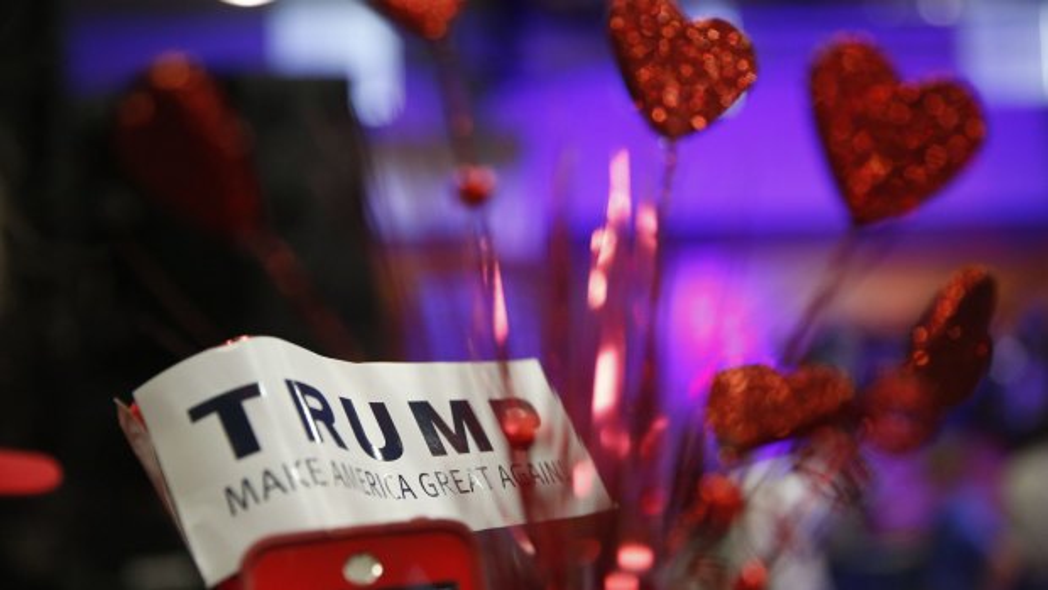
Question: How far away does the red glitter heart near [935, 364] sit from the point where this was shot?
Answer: ~648 millimeters

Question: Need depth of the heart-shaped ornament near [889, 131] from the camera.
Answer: ~669 millimeters

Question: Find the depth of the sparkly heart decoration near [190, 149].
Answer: ~744 millimeters

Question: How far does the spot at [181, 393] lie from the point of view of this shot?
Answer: ~596 millimeters

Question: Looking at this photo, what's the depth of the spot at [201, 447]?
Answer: ~590 millimeters

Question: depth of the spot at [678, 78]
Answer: ~650 millimeters

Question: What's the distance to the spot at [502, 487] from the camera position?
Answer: ~644 millimeters

